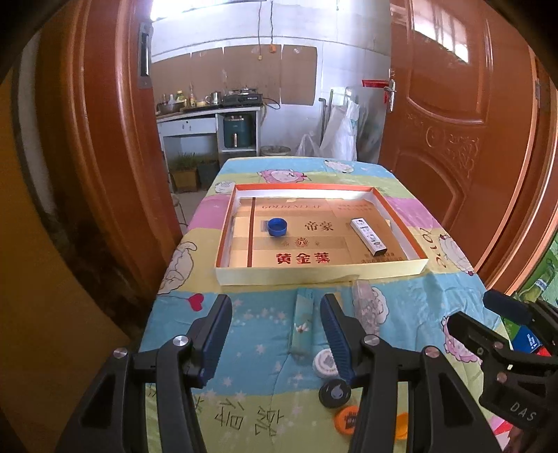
Please report the distance between the lens and the green tube located at (x=303, y=327). [millimeters]

213

Please report the distance between the lens and the white cap located at (x=324, y=362). [millimeters]

181

Please report the distance between the lens and the black cap located at (x=334, y=393). [millimeters]

155

Please report the distance between the lens and point (x=251, y=82). [millimeters]

1624

